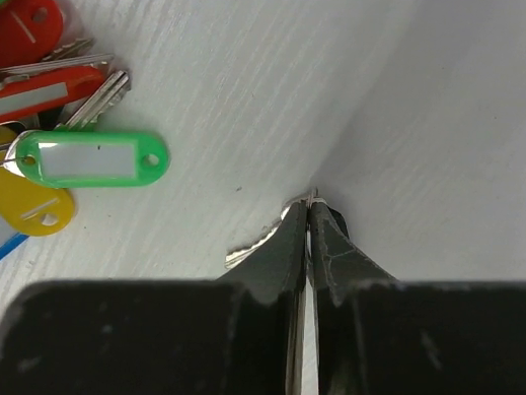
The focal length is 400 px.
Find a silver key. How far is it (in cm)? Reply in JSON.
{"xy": [115, 87], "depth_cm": 13.7}
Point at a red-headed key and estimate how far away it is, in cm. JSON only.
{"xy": [52, 89], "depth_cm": 12.7}
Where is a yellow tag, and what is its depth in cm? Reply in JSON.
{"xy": [35, 209], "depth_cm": 14.8}
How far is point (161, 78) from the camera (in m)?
0.14
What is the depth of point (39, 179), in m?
0.14
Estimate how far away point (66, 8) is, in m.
0.13
